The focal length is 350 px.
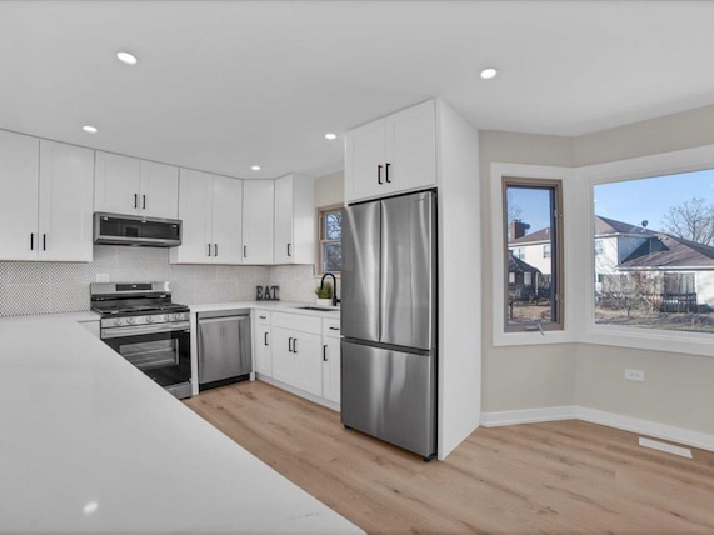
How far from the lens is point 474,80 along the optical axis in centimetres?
223

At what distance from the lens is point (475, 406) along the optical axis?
2935mm

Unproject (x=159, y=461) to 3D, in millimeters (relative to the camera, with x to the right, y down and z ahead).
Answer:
(-314, 310, 572)

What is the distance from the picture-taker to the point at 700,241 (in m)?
2.67

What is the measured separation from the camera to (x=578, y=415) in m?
3.07

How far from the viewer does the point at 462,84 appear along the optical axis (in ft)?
7.45

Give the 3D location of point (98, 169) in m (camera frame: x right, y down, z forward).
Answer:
(-2.47, -0.94, 3.46)

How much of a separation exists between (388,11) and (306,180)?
294cm

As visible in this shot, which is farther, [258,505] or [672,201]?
[672,201]

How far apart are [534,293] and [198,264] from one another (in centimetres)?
375

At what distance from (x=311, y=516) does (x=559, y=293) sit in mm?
3333

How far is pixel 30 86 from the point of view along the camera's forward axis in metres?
2.33

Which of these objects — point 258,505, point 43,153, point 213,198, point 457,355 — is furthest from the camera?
point 213,198

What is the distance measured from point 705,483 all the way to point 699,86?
256cm

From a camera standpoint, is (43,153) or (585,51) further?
(43,153)

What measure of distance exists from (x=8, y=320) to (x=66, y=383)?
8.80ft

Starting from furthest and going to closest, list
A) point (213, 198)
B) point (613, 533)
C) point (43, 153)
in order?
point (213, 198)
point (43, 153)
point (613, 533)

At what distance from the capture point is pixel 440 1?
1587 mm

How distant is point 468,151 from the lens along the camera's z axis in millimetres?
2856

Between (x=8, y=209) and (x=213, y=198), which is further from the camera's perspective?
(x=213, y=198)

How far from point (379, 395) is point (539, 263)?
190 cm

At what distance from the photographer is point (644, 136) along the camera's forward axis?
2.80 m

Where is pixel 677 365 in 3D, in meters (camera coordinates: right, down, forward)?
(2.51, 0.77, 2.66)
